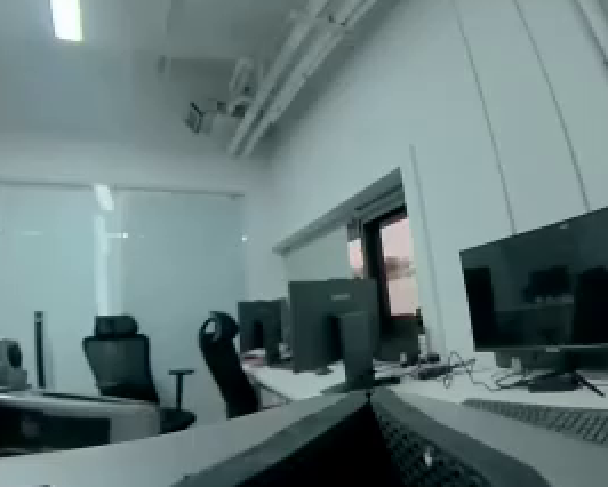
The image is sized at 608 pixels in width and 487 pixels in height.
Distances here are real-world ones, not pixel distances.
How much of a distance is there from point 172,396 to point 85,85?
3.320 m

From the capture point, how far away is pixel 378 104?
6.471 feet

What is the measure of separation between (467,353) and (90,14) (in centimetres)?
400.0

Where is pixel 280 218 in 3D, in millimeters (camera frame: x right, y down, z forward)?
(-243, -251, 3466)

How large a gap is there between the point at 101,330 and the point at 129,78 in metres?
2.720

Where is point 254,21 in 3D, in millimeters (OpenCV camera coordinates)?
(-519, -2042, 2876)

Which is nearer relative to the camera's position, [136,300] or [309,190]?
[309,190]

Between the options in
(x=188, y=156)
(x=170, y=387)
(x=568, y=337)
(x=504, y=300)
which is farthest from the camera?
(x=188, y=156)

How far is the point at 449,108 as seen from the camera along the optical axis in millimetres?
1450

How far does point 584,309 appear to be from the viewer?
2.339ft

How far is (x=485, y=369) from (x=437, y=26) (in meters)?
1.665

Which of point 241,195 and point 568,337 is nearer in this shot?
point 568,337

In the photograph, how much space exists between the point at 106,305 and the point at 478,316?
3181 mm

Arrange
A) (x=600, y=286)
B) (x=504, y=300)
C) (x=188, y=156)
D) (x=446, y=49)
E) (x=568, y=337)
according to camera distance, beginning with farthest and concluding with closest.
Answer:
(x=188, y=156), (x=446, y=49), (x=504, y=300), (x=568, y=337), (x=600, y=286)

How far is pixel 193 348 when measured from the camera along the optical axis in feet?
10.642

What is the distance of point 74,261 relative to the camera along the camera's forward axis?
3.064 metres

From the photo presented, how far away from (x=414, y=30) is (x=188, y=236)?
2.766 m

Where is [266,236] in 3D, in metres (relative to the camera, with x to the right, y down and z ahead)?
(-0.405, -0.072, 3.711)

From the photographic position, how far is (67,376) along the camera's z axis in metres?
2.815

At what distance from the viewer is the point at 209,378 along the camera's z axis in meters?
3.224

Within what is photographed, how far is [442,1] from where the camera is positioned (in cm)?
144.9

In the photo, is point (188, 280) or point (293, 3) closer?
point (293, 3)

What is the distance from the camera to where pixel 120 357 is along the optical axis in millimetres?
2434
